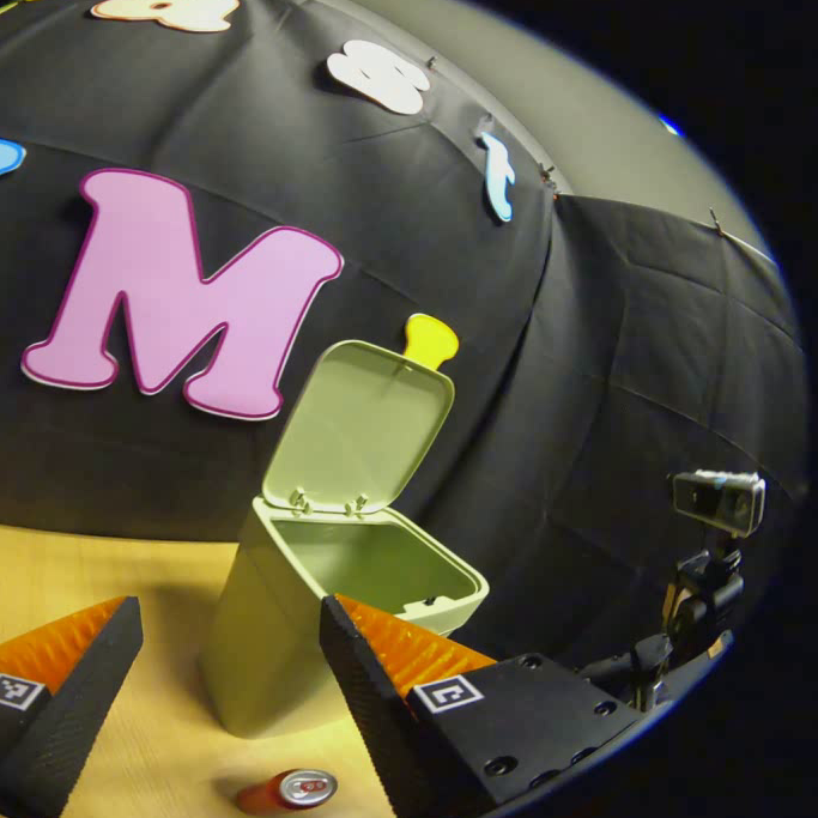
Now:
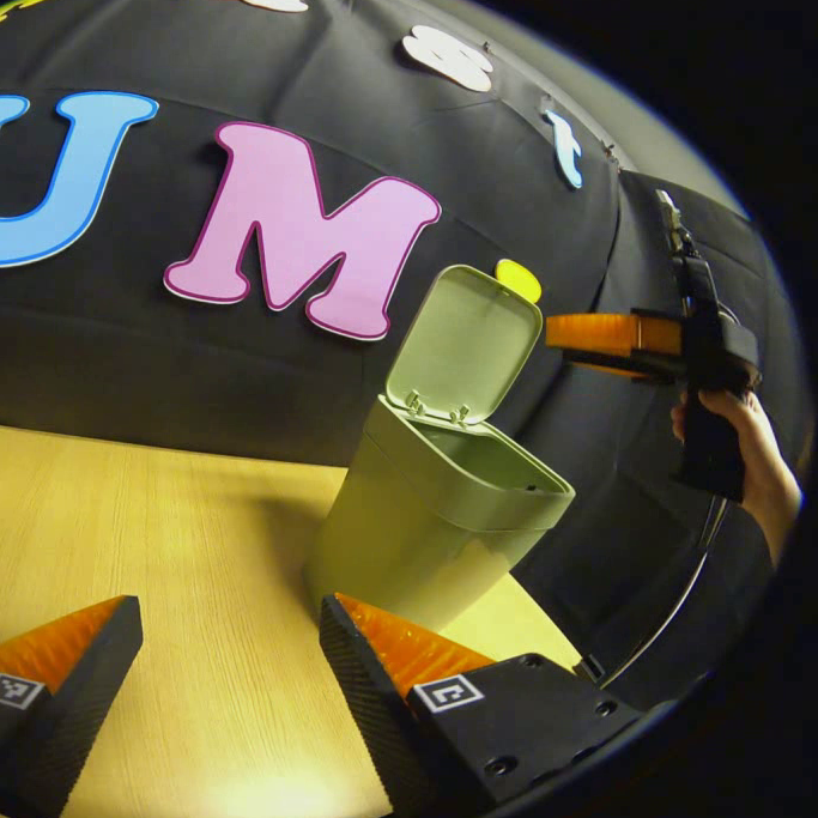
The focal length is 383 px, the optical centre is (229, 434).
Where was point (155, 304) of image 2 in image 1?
[19, 388]
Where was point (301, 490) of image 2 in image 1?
[198, 573]
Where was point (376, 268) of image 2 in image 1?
[264, 339]
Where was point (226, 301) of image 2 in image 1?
[92, 386]
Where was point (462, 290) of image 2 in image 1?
[355, 371]
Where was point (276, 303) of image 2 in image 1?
[148, 386]
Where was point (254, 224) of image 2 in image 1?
[120, 295]
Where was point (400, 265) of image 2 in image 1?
[293, 332]
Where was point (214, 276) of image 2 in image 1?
[77, 357]
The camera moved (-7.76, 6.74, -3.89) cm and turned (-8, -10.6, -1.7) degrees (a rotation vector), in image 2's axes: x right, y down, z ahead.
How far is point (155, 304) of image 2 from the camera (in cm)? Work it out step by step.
In image 1: (19, 388)
Lens distortion: too large to triangulate
Estimated depth ≈ 49.4 cm
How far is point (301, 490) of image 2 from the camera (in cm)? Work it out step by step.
In image 1: (198, 573)
Lens distortion: too large to triangulate
Estimated depth ≈ 69.1 cm
